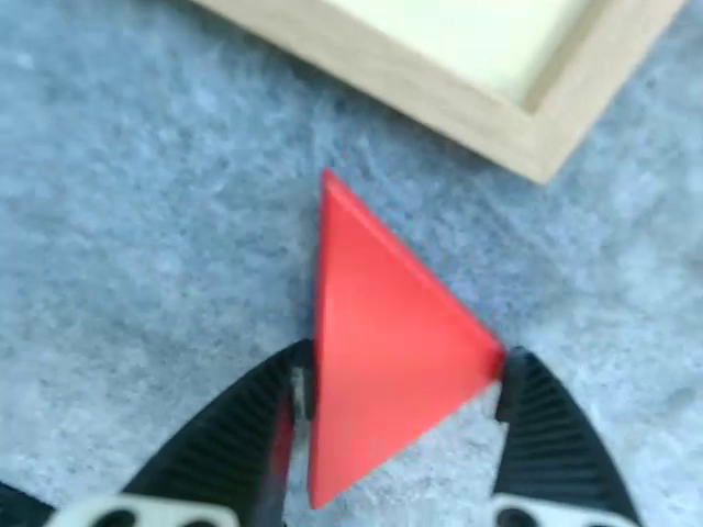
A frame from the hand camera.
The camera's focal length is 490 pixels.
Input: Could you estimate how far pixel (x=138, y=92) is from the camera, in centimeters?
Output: Approx. 9.4 cm.
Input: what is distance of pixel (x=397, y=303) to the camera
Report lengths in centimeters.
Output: Approx. 10.3 cm.
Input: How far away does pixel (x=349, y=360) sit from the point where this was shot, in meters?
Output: Approx. 0.108 m.
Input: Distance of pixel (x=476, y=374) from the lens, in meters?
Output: Approx. 0.112 m.
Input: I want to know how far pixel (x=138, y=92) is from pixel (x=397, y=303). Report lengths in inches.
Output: Approx. 2.5 in.
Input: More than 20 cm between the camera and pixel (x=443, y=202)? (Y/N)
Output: N.
